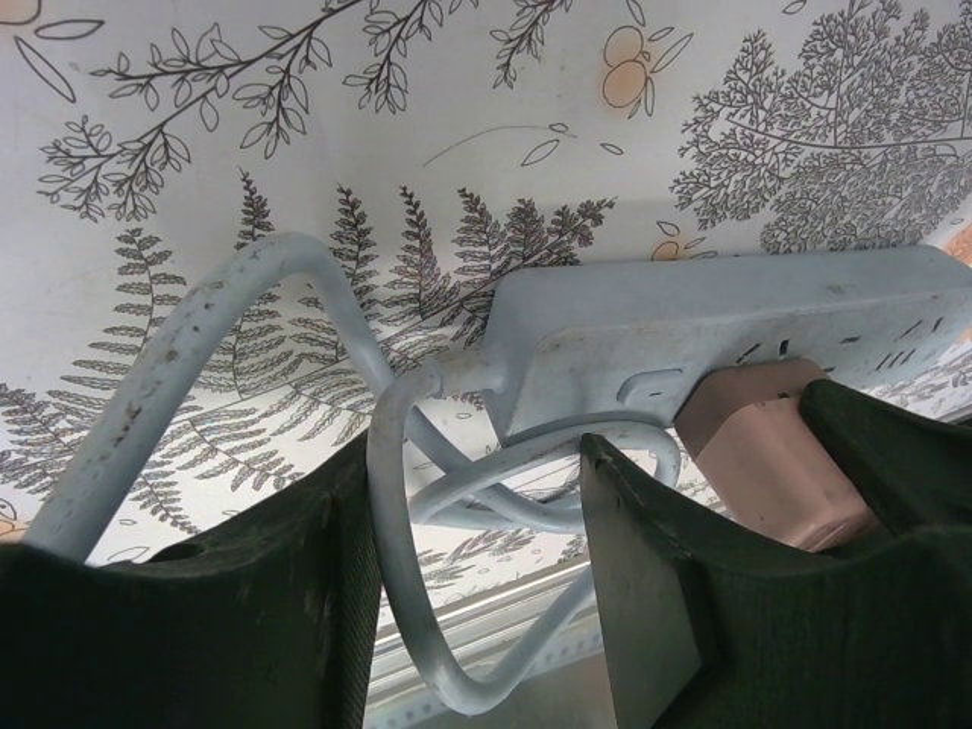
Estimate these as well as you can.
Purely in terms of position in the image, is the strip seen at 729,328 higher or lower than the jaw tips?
higher
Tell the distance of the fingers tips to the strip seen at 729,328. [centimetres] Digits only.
6.7
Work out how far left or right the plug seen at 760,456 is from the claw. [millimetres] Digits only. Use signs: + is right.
+66
